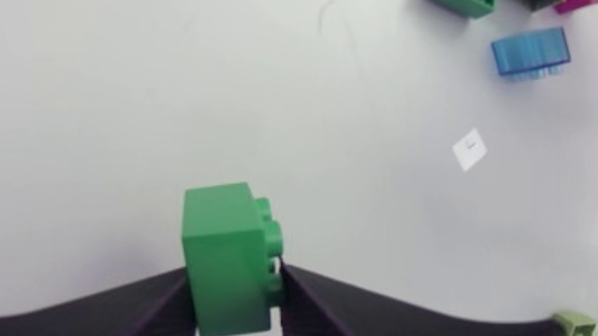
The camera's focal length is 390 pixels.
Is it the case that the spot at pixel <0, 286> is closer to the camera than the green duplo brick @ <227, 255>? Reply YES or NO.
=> NO
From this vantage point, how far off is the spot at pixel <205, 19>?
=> 16.6cm
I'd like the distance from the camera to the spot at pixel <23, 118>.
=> 15.5cm
